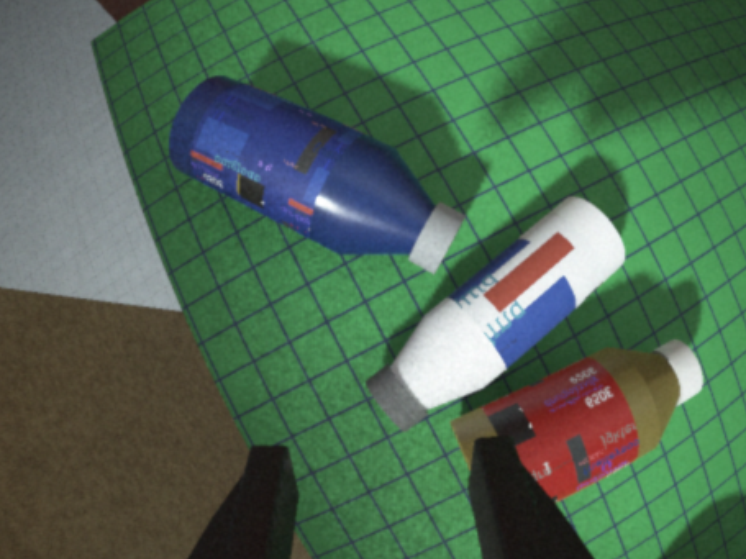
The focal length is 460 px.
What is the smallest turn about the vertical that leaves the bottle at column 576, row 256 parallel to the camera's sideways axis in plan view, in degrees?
39 degrees
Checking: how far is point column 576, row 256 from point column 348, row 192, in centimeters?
10.0 cm
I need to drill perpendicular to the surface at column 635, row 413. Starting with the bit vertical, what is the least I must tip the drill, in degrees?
4 degrees
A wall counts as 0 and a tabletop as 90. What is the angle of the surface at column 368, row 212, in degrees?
55 degrees
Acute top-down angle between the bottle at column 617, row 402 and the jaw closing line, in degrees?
21 degrees
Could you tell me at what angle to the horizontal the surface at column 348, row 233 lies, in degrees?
56 degrees
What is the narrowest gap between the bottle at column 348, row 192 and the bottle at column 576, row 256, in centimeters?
1.2 cm
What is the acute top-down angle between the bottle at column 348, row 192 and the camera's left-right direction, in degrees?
29 degrees
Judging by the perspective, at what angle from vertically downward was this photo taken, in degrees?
8 degrees
